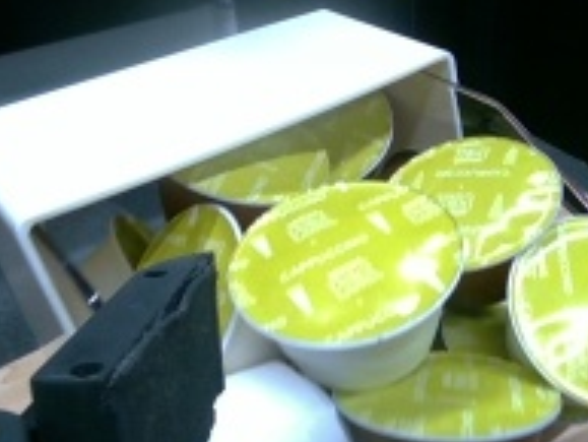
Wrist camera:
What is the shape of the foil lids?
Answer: Round
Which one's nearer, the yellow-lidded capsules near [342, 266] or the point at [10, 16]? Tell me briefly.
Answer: That's the yellow-lidded capsules near [342, 266].
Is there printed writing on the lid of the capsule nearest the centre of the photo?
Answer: Yes, there is.
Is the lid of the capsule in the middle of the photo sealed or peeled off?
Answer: Sealed
